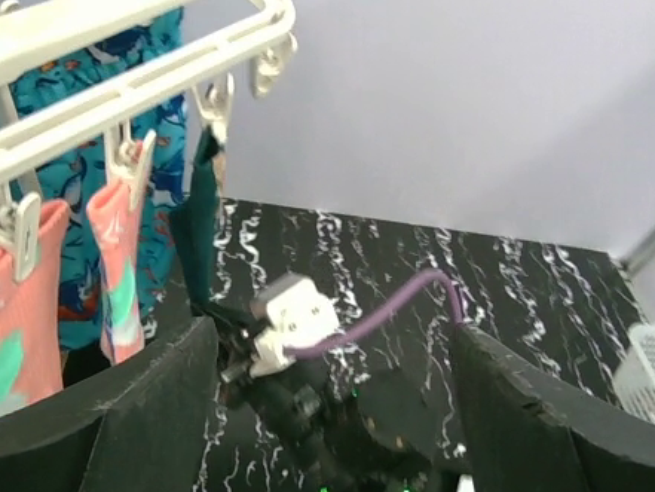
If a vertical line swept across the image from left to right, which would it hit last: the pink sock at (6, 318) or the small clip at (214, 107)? The small clip
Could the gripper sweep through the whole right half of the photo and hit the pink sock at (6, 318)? No
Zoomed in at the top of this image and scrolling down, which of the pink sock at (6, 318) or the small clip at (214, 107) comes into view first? The small clip
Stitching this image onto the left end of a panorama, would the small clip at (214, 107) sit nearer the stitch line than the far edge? No
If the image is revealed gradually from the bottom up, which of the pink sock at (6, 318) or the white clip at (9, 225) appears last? The white clip
